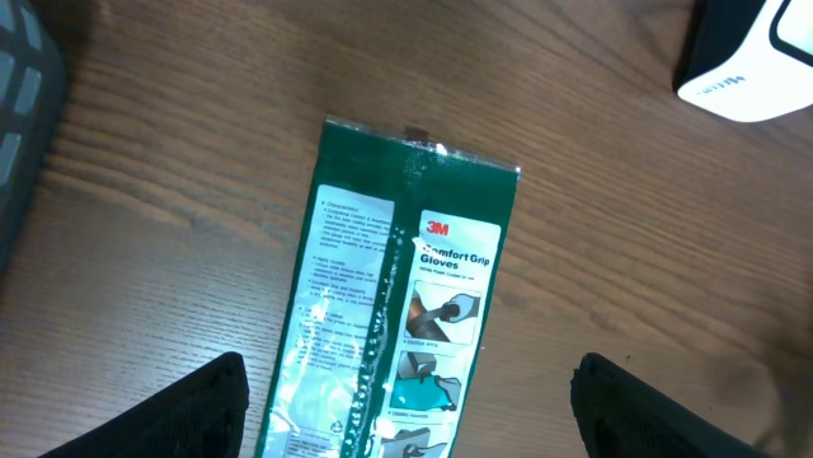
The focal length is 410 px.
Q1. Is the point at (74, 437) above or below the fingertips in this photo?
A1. In the photo, the point at (74, 437) is below the fingertips.

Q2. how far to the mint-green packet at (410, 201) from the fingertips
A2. The gap between the jaw tips and the mint-green packet at (410, 201) is about 18.8 cm.

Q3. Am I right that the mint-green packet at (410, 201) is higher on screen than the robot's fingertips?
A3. Yes.

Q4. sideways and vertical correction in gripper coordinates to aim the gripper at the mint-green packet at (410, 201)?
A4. Aligning the claw with the mint-green packet at (410, 201) in the gripper's frame takes 0.1 cm right and 3.3 cm down.

